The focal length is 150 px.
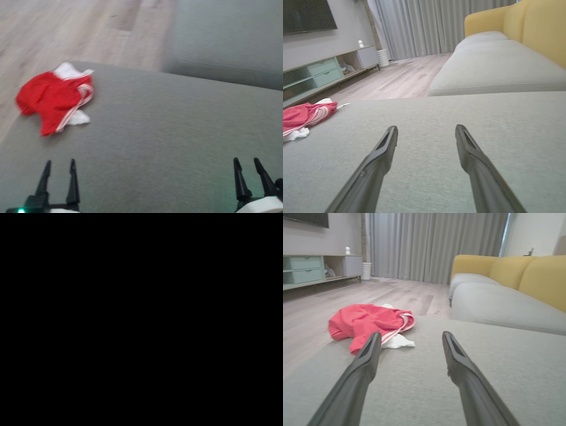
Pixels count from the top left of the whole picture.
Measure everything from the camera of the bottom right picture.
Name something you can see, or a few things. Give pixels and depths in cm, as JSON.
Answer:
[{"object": "garment", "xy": [363, 321], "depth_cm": 29.9}]

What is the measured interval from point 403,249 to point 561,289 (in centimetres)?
330.4

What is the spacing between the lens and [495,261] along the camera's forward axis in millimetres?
2565

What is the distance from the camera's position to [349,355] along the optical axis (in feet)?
0.944

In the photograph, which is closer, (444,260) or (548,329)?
(548,329)

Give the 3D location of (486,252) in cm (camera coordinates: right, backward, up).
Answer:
(134.1, -347.3, 145.3)

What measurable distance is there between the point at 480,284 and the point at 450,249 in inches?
95.86

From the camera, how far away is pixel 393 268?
3.819m

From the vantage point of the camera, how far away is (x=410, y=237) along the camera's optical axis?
3560 mm

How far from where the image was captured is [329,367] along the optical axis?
25.8 centimetres

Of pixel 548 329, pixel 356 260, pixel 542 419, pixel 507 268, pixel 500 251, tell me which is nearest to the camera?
pixel 542 419

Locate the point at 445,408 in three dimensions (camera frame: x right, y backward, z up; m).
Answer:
(0.028, -0.205, -0.120)

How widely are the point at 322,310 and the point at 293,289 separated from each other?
1048mm

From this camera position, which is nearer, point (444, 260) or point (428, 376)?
point (428, 376)

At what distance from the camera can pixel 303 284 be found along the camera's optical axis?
1680 millimetres

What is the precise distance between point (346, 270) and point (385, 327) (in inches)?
100.50

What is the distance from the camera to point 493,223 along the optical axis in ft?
10.789

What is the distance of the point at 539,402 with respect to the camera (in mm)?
225
